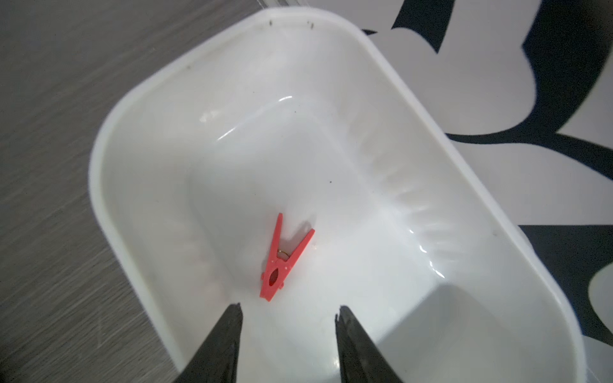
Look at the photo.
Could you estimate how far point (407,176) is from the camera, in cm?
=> 14.2 cm
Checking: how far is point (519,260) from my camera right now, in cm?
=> 11.1 cm
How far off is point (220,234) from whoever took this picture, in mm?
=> 158 mm
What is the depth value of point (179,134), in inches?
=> 5.4 in
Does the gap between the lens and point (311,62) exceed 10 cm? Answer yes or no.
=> yes
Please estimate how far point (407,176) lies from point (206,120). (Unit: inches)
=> 5.5 in
